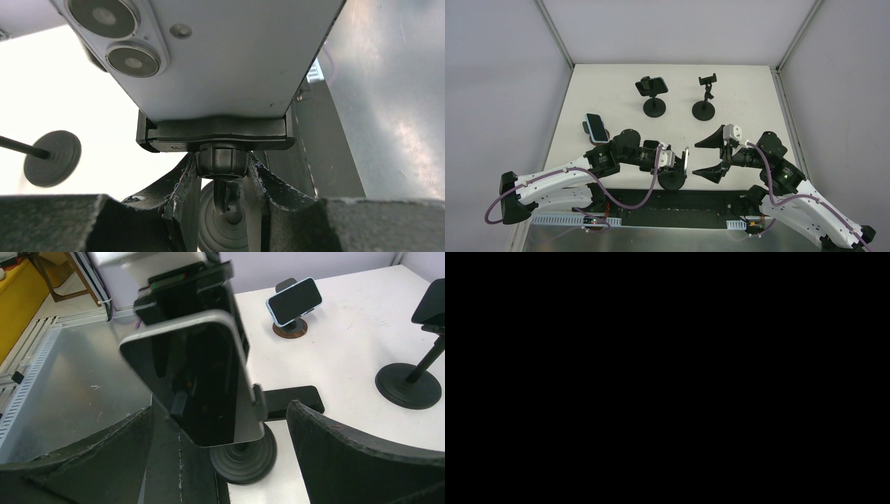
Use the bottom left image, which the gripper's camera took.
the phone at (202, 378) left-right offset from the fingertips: Left by 1.2 cm
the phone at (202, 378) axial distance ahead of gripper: 1.4 cm
